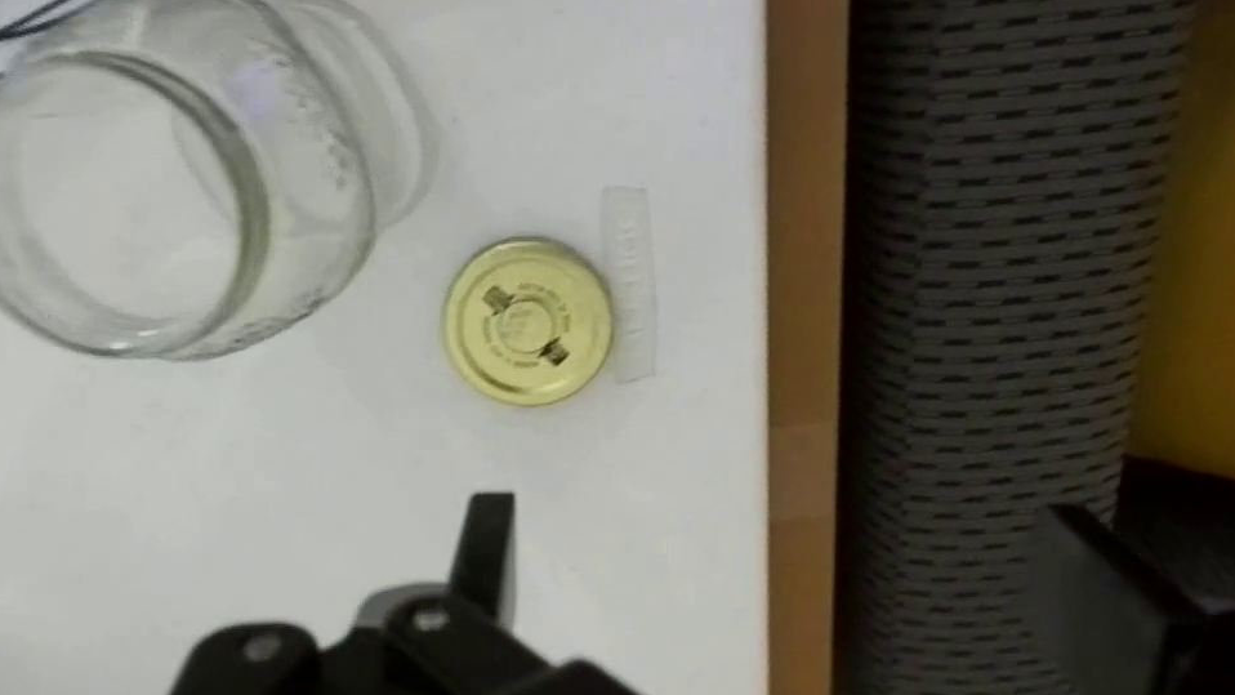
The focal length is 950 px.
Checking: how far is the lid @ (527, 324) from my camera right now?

around 36.3 cm

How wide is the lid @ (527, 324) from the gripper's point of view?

around 6.6 cm

